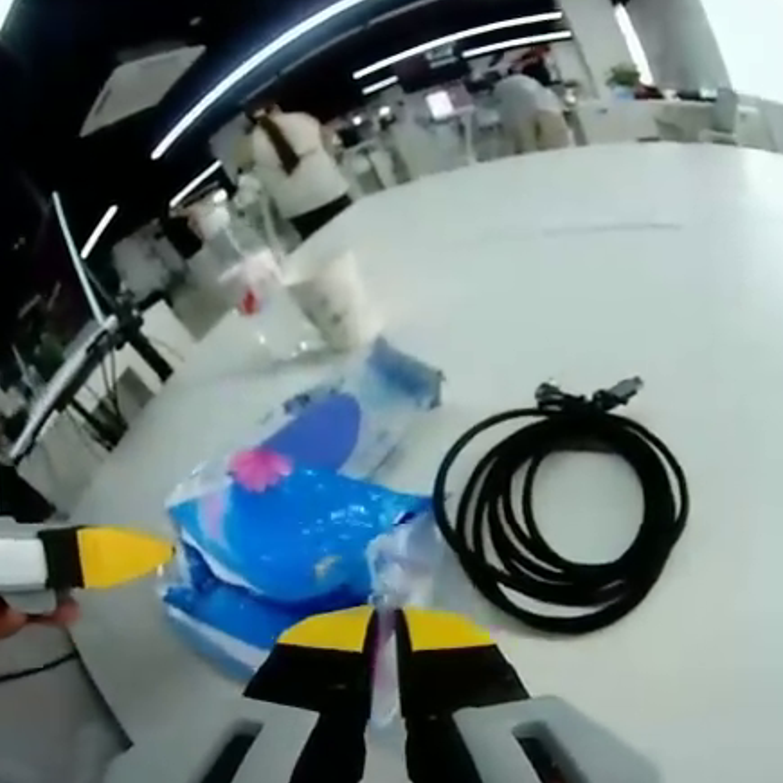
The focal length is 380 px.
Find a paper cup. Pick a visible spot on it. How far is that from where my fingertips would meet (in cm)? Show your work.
Where the fingertips would meet: pixel (407, 579), depth ≈ 12.8 cm
Paper cup: pixel (330, 292), depth ≈ 30.0 cm
Ahead = object depth − fingertip depth = 30.0 − 12.8 = 17.2 cm
Right of the fingertips ≈ -4.9 cm
Down from the fingertips ≈ -16.4 cm
Distance = √(ahead² + right² + down²) = √(17.2² + (-4.9)² + (-16.4)²) = 24.3 cm
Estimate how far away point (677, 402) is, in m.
0.159
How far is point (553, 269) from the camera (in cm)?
29.6
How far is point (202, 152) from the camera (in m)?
3.413
